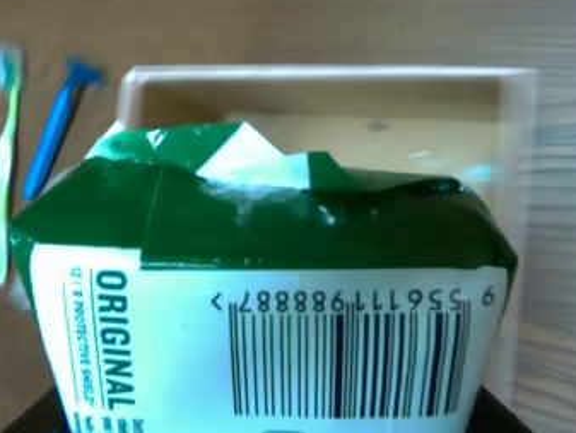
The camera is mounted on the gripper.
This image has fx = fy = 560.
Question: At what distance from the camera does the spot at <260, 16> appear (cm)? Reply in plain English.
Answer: In camera coordinates, the spot at <260, 16> has a depth of 36 cm.

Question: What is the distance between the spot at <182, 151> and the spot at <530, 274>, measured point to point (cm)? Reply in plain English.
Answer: Between the spot at <182, 151> and the spot at <530, 274>, the distance is 27 cm.

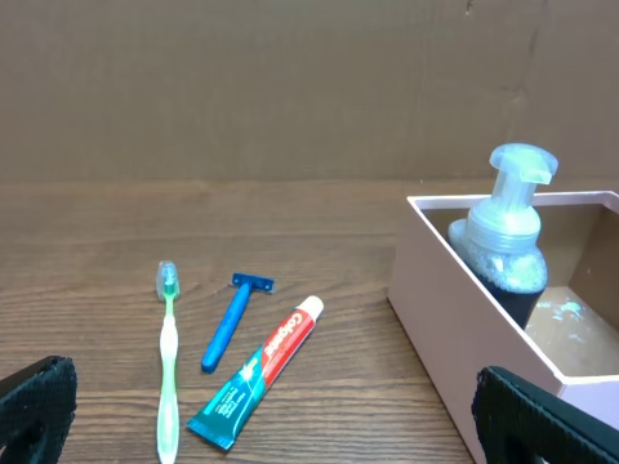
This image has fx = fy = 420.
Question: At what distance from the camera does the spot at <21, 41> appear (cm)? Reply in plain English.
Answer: In camera coordinates, the spot at <21, 41> has a depth of 47 cm.

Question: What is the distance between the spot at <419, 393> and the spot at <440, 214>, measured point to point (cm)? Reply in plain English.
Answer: Between the spot at <419, 393> and the spot at <440, 214>, the distance is 14 cm.

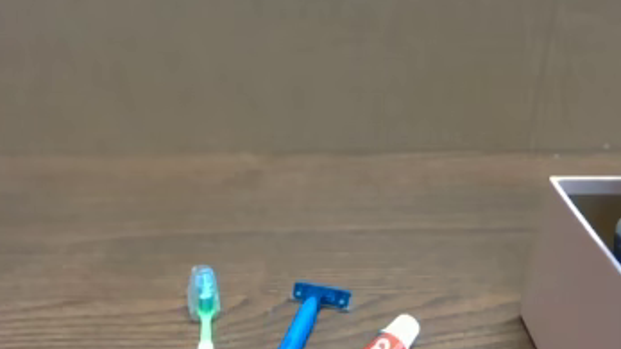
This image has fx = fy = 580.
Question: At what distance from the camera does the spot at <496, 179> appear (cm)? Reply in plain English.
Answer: In camera coordinates, the spot at <496, 179> has a depth of 56 cm.

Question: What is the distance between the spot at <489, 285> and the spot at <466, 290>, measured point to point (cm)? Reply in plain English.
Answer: Between the spot at <489, 285> and the spot at <466, 290>, the distance is 2 cm.

